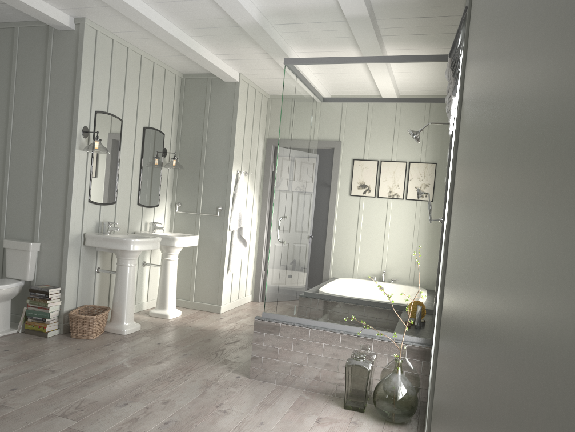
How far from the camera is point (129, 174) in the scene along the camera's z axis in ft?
16.8

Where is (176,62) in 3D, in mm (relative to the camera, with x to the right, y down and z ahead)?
(-1213, -1687, 5491)

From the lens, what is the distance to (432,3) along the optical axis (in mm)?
3613

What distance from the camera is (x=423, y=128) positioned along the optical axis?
3.42 meters

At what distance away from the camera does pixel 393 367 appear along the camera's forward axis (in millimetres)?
3408

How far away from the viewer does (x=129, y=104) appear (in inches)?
198

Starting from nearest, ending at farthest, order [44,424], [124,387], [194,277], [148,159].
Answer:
[44,424], [124,387], [148,159], [194,277]

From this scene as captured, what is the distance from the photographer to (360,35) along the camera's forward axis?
4056mm

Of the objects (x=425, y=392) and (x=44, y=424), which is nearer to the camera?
(x=44, y=424)

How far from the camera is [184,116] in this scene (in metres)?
6.00

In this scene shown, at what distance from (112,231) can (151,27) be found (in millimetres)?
1887

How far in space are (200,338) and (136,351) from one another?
75 cm

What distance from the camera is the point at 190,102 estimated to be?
5.97m

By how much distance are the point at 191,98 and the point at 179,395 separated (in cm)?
379

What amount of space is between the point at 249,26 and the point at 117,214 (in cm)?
227

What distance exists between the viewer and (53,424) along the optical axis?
8.66ft

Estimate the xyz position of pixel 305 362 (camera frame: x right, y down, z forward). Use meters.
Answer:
(0.13, 1.04, 3.58)

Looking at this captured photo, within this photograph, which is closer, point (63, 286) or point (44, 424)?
point (44, 424)

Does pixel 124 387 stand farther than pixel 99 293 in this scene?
No

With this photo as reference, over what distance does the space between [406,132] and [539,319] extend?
133 inches

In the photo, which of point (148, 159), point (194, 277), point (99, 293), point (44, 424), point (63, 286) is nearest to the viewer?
point (44, 424)

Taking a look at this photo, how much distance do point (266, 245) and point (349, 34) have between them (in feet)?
10.7

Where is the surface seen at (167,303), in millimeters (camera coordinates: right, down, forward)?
(-1290, 937, 5345)
